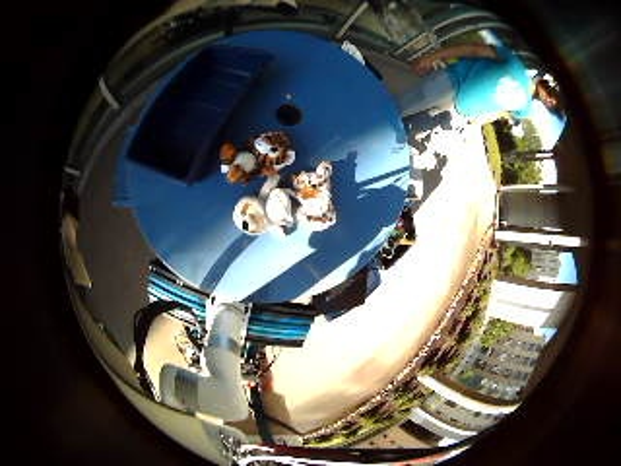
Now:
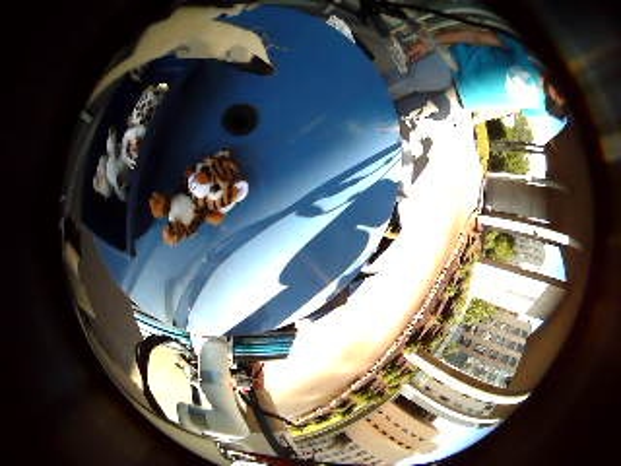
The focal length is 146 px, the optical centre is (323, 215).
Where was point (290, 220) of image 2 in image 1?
hidden
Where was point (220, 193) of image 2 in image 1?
[277, 153]
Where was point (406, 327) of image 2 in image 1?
[422, 348]
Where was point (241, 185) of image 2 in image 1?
[291, 153]
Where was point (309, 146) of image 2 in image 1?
[336, 139]
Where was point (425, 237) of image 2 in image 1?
[442, 252]
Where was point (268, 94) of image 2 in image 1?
[307, 101]
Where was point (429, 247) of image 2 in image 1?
[446, 262]
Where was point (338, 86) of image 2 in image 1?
[356, 99]
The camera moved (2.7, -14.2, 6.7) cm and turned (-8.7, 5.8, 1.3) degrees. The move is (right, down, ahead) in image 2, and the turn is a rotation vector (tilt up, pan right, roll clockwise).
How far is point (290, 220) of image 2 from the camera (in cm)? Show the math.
In image 1: hidden, so can't triangulate
Depth by eye ≈ 32.4 cm
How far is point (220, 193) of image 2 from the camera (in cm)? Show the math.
In image 1: (277, 153)
Lens distortion: too large to triangulate
Depth by eye ≈ 19.8 cm
